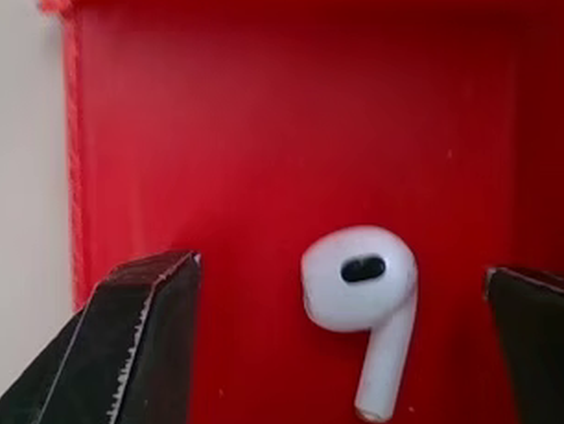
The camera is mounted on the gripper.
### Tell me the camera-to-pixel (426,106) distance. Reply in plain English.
Somewhere near 11.3 cm.

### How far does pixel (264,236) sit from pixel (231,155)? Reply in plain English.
Close to 1.3 cm.

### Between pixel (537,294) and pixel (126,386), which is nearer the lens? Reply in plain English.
Pixel (126,386), it seems.

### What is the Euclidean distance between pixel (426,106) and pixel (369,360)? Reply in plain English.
Looks like 4.0 cm.

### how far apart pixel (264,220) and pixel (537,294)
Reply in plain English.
~4.2 cm

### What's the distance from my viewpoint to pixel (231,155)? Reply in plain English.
Around 11.1 cm.

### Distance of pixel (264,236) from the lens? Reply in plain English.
Depth: 11.2 cm.

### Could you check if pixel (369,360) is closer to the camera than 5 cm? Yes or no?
No

